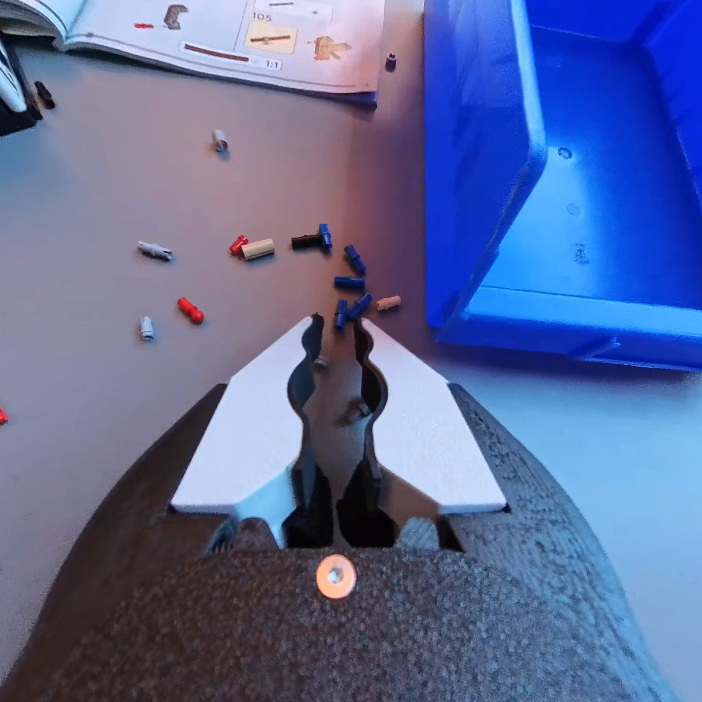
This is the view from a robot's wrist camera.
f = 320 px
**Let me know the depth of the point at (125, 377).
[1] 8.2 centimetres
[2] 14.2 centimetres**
[2] 14.2 centimetres

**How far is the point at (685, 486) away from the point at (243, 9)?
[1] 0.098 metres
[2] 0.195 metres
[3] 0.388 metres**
[3] 0.388 metres

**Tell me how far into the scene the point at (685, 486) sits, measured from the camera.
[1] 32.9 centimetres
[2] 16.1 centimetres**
[2] 16.1 centimetres

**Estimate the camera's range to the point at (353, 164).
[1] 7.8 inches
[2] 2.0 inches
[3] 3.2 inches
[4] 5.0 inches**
[1] 7.8 inches

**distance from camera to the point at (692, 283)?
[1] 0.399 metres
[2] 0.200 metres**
[2] 0.200 metres

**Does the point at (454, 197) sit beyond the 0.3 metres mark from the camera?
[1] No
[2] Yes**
[1] No

